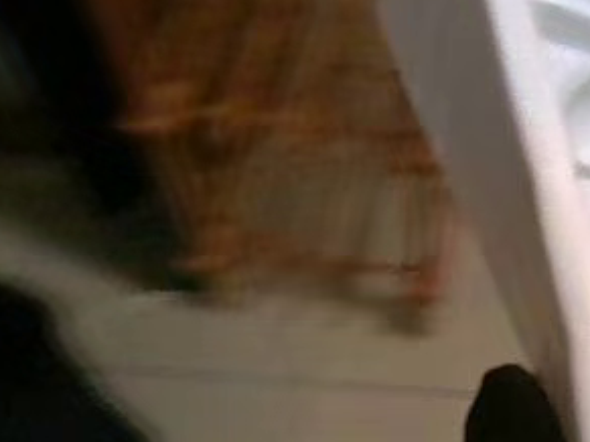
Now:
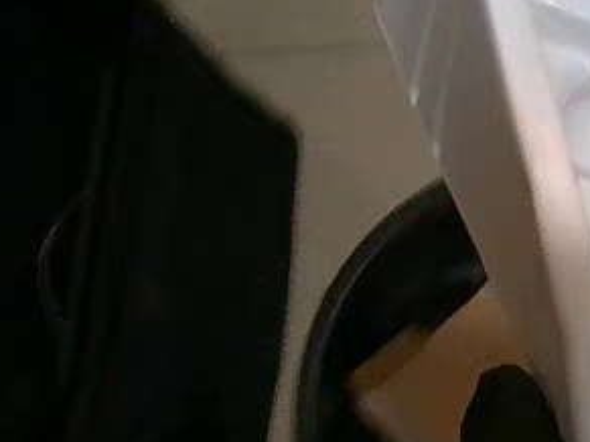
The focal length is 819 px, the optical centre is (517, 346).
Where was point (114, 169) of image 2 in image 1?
out of view
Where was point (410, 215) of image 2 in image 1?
out of view
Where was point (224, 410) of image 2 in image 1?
out of view
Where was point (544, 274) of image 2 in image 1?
on the gripper
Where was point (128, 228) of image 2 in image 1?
out of view
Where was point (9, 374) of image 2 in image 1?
out of view
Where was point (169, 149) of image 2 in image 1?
out of view
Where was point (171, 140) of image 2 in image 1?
out of view
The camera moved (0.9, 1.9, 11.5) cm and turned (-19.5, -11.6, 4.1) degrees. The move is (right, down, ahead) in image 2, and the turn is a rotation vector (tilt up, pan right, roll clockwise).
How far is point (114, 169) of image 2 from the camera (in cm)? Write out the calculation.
Match in image 1: out of view, so can't triangulate
Depth ~ 42.0 cm
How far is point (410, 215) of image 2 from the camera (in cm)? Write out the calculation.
Match in image 1: out of view, so can't triangulate
Depth ~ 37.4 cm
